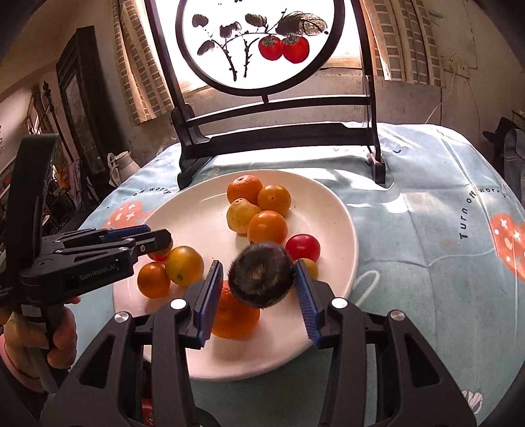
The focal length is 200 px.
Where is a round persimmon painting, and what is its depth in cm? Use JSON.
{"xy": [268, 46], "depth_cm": 22.6}
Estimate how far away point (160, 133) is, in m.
1.126
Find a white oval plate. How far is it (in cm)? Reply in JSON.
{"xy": [196, 224], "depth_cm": 26.0}
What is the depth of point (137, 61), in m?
0.713
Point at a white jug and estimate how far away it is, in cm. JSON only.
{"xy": [122, 164], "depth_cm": 79.6}
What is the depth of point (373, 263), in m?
0.161
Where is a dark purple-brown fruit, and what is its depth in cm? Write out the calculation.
Position in the image: (261, 279)
Edges: (238, 299), (286, 250)
Apparent span = √((286 − 238)² + (299 − 250)²) = 69 px
True span ≈ 3.9 cm
Depth = focal length × true span / apparent span = 200 × 3.9 / 69 = 11.3 cm
